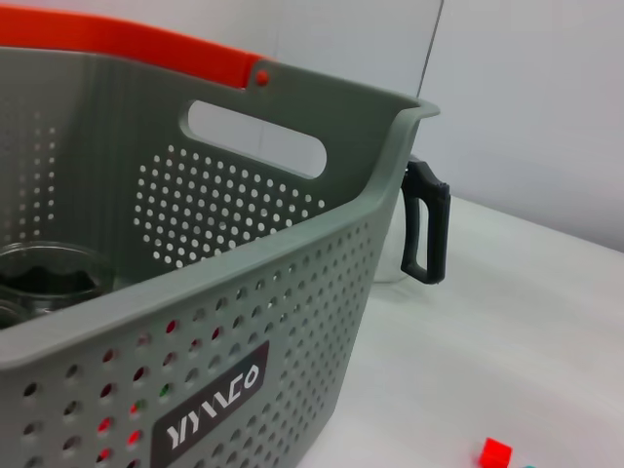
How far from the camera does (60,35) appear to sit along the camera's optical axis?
379mm

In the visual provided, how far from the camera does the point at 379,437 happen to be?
1.173 feet

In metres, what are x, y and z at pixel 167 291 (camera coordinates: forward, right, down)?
(0.149, -0.034, 0.014)

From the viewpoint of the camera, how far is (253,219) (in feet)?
1.308

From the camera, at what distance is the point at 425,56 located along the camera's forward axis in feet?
2.901

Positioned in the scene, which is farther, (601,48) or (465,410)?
(601,48)

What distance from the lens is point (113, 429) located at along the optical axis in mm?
156

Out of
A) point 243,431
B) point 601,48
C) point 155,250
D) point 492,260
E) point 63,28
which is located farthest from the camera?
point 601,48

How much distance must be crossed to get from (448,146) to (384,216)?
0.647 meters

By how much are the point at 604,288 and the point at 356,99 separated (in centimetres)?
46.5

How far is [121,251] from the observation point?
0.449 metres

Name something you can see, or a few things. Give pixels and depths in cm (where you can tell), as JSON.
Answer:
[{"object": "white vessel", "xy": [426, 235]}, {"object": "orange handle", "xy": [146, 45], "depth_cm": 40.2}]

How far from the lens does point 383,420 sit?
14.69 inches

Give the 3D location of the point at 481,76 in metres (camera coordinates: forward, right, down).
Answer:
(0.860, 0.253, -0.228)

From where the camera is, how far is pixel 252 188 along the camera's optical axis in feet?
1.295

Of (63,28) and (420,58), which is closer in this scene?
(63,28)

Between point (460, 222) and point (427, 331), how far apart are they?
1.076ft

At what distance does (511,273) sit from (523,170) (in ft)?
0.887
